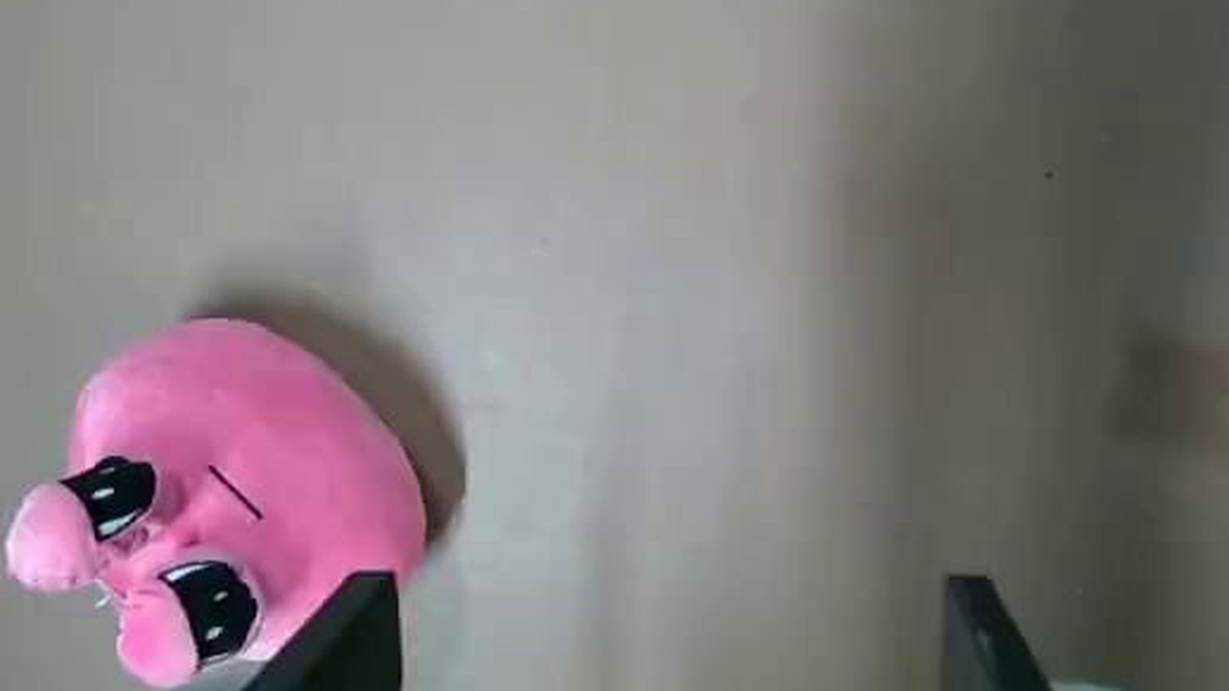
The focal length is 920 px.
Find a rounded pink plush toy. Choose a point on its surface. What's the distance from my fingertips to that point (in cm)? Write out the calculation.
Where the fingertips would meet: at (676, 587), depth: about 15.6 cm
Rounded pink plush toy: at (233, 483), depth: about 43.6 cm
Ahead = object depth - fingertip depth = 43.6 - 15.6 = 28.0 cm
Right of the fingertips: about -22.6 cm
Down from the fingertips: about 4.2 cm
Distance = sqrt(ahead^2 + right^2 + down^2) = sqrt(28.0^2 + (-22.6)^2 + 4.2^2) = 36.2 cm
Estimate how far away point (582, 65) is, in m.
0.538
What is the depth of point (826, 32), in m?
0.536
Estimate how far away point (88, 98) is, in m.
0.539
